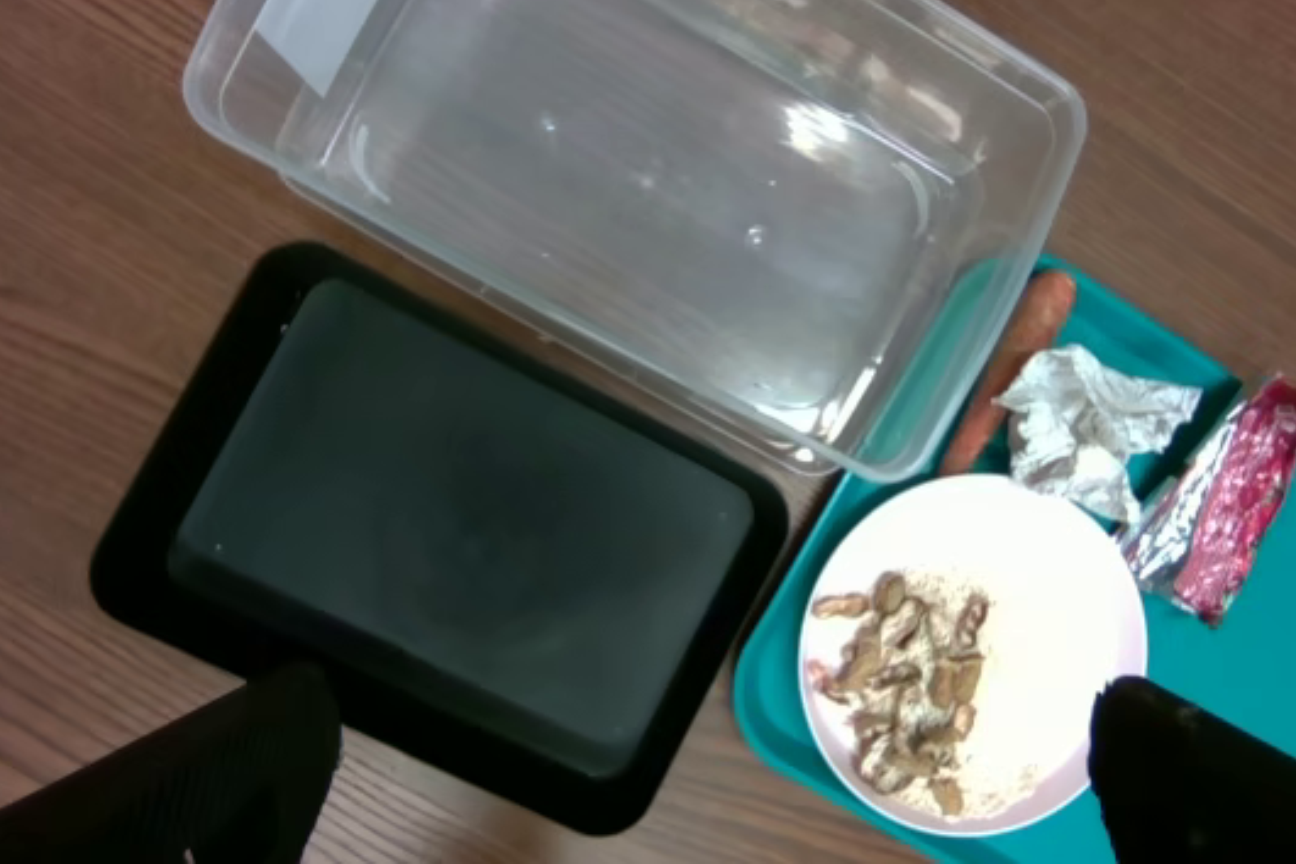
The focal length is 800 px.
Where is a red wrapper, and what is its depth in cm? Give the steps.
Position in the image: (1189, 547)
Edges: (1164, 594), (1283, 378)
Span in the image = √((1283 − 1164)² + (594 − 378)²) = 247 px
Physical span ≈ 12.5 cm
Distance = focal length × physical span / span in the image = 800 × 12.5 / 247 = 40.5 cm
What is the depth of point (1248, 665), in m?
0.444
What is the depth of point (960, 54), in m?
0.326
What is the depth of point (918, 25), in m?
0.322
